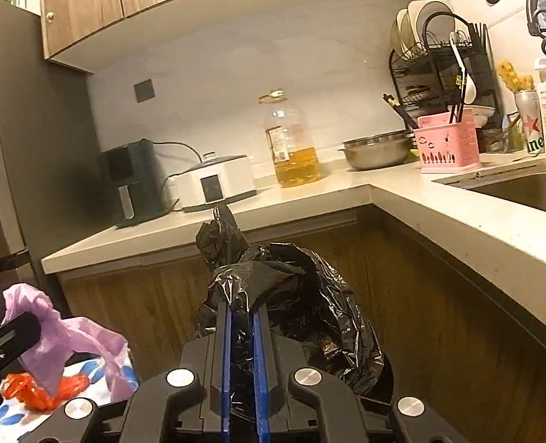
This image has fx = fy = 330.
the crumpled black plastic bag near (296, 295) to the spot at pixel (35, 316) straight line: 6 in.
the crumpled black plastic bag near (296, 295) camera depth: 5 in.
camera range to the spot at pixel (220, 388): 3 in.
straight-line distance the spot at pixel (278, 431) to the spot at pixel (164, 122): 56 in.
